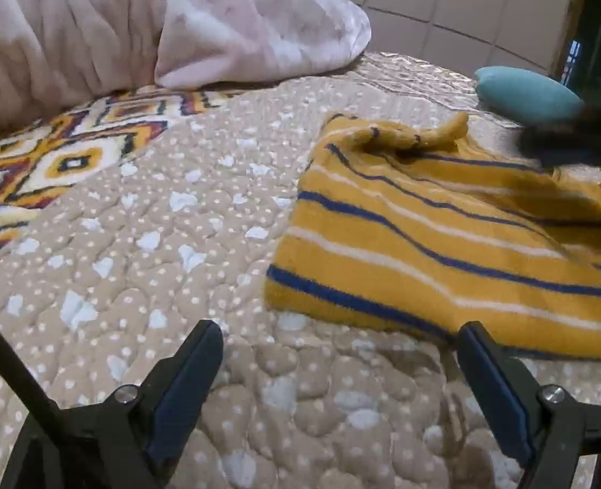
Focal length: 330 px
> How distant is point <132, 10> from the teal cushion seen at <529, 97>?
841 millimetres
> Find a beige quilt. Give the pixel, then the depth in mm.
<156, 249>, 153 millimetres
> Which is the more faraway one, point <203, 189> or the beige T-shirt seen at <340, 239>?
I can't find the beige T-shirt in this picture.
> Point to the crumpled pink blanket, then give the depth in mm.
<129, 5>, 298 millimetres
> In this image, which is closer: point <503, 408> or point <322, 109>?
point <503, 408>
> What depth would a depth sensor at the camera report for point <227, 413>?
95 millimetres
